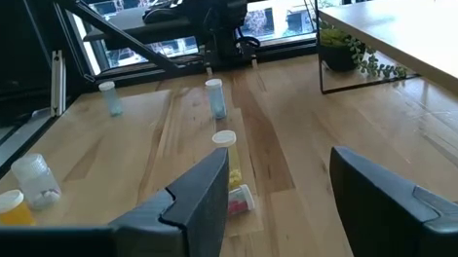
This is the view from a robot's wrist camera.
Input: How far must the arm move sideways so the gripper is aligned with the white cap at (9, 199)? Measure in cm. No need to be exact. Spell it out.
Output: left by twenty-five centimetres
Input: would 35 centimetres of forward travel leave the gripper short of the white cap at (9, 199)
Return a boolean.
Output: false
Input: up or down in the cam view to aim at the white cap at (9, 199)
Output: down
